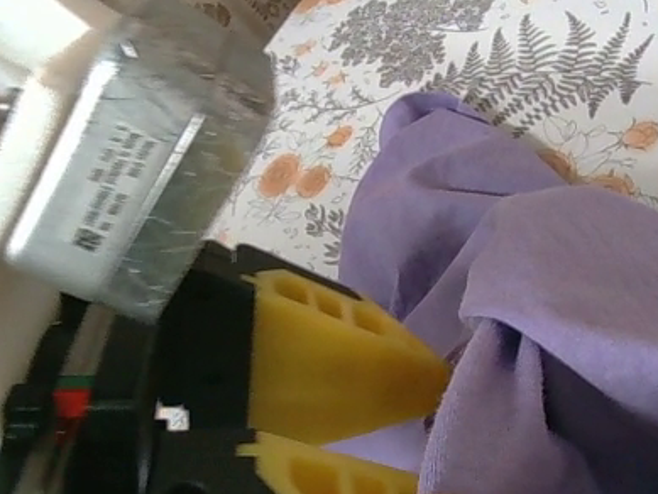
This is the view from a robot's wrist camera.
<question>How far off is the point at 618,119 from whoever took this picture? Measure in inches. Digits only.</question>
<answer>13.3</answer>
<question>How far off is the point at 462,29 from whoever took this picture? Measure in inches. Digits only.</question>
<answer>18.2</answer>
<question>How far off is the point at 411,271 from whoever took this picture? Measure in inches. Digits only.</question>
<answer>12.3</answer>
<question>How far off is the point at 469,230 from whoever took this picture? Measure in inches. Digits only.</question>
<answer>12.1</answer>
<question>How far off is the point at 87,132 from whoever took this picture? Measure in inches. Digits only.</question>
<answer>3.8</answer>
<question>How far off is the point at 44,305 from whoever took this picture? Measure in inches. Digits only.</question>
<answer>5.3</answer>
